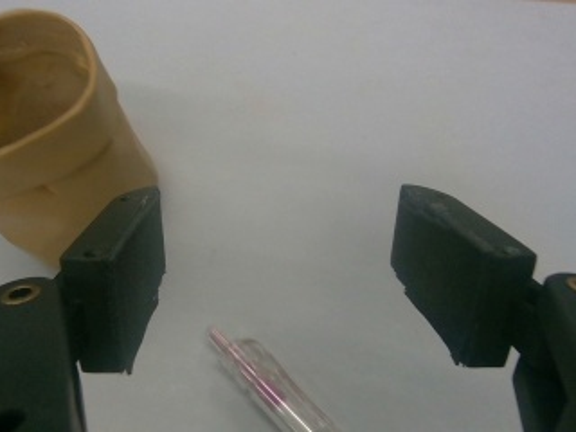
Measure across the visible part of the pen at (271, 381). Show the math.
Actual span ≈ 1.5 cm
Edge pixels: (252, 399), (283, 371)
Span in pixels = sqrt((283 - 252)^2 + (399 - 371)^2) = 42 px
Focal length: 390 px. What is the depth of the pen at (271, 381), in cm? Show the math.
Distance from the camera = focal length * actual span / span in pixels = 390 * 1.5 / 42 = 13.9 cm
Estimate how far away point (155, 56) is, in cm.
25.3
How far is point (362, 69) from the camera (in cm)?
23.7
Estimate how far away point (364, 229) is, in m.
0.178
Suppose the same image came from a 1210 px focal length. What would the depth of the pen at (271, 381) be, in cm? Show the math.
Distance from the camera = focal length * actual span / span in pixels = 1210 * 1.5 / 42 = 43.2 cm
